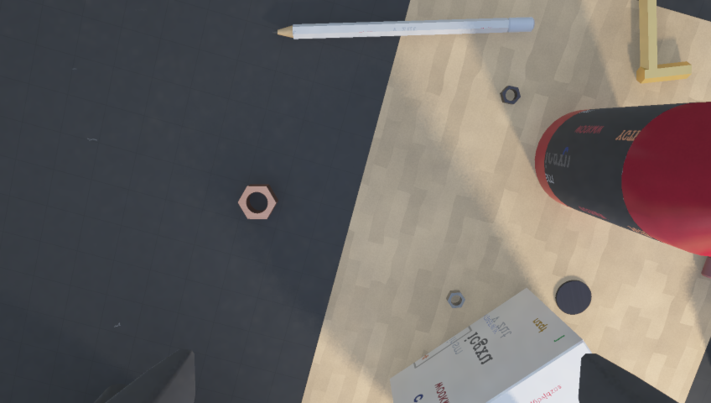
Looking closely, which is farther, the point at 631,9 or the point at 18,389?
the point at 18,389

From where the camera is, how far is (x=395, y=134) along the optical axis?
294 millimetres

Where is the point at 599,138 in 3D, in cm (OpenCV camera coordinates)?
(11.1, -2.9, 22.6)

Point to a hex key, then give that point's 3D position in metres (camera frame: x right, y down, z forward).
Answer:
(650, 50), at (0.166, -0.085, 0.280)

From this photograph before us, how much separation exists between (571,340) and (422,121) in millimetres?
141

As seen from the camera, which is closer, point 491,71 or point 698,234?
point 698,234

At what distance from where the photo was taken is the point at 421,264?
0.306 metres

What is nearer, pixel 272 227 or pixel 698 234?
pixel 698 234

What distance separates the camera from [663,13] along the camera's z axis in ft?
0.934

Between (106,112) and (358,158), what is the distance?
0.150 metres

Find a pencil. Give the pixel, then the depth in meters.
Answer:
(408, 28), 0.277 meters

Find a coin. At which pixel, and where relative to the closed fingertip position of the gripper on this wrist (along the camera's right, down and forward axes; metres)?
[573, 297], offset (0.126, 0.014, 0.180)

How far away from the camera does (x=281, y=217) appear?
0.301 m

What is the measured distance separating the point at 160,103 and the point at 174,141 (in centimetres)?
2.3

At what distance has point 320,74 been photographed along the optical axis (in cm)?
28.8

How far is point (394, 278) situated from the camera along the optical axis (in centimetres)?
30.7

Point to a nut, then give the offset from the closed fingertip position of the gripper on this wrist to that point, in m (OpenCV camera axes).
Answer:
(459, 302), offset (0.056, 0.017, 0.179)

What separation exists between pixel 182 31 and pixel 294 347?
0.200 m

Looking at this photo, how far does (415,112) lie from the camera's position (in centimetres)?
29.2

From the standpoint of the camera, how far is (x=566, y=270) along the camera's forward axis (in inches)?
12.10

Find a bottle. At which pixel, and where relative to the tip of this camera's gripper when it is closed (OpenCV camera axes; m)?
(635, 169), offset (0.100, -0.058, 0.064)

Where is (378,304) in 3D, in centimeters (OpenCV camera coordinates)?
(1.4, 6.4, 31.0)
